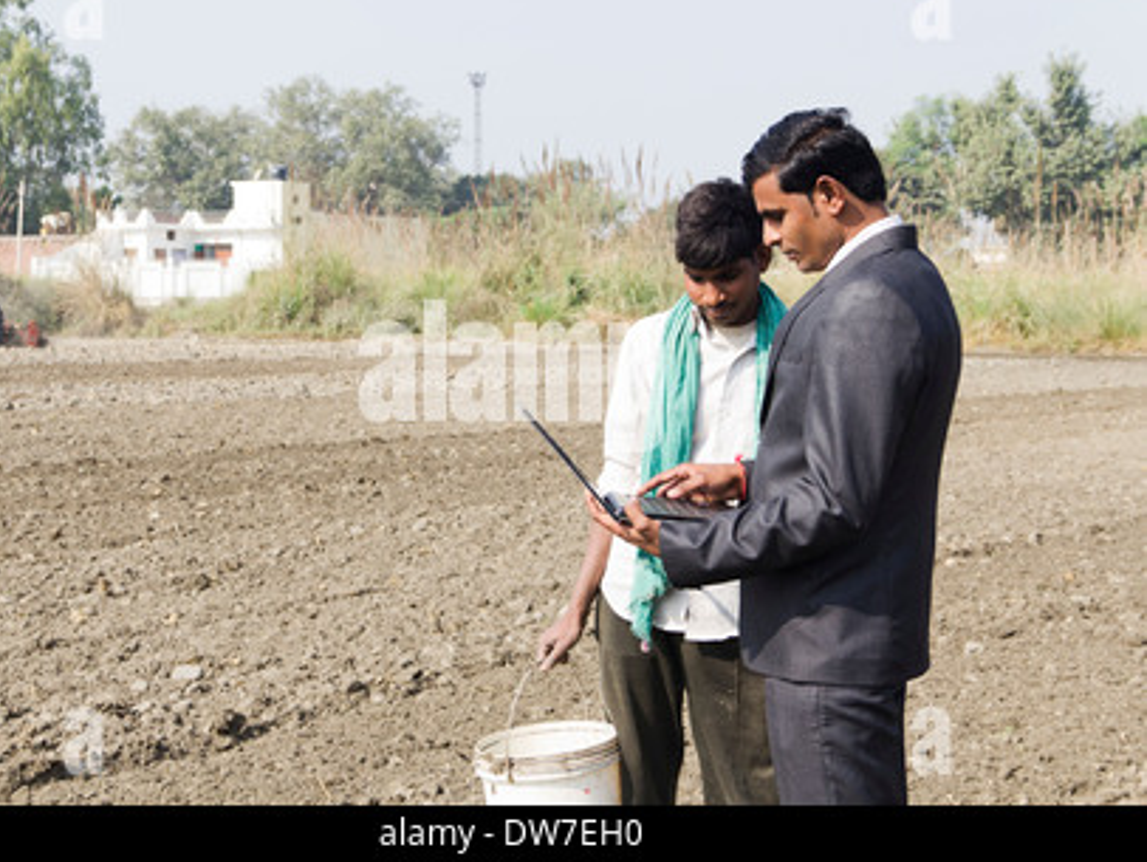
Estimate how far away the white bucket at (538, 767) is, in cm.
302.2
